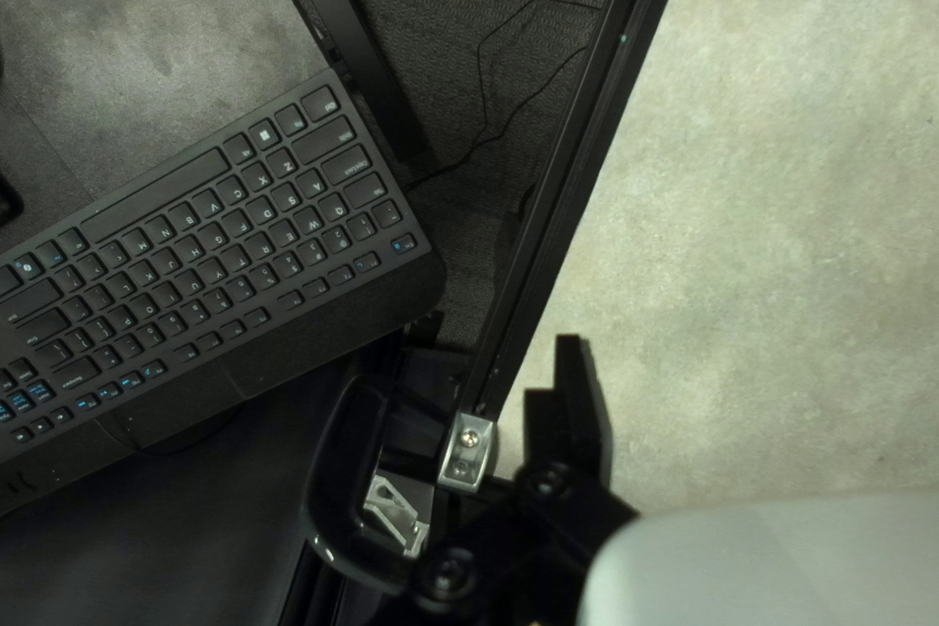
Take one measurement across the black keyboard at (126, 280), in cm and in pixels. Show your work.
Actual size ≈ 12.6 cm
Edge pixels: (87, 207), (177, 374)
Size in pixels = √((177 - 87)² + (374 - 207)²) = 190 px
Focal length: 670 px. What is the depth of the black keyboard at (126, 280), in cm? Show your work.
Depth = focal length × actual size / size in pixels = 670 × 12.6 / 190 = 44.4 cm
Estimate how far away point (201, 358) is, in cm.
48.0
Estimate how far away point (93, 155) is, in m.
0.438
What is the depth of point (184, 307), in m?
0.464
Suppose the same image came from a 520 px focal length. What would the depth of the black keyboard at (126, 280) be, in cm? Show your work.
Depth = focal length × actual size / size in pixels = 520 × 12.6 / 190 = 34.5 cm
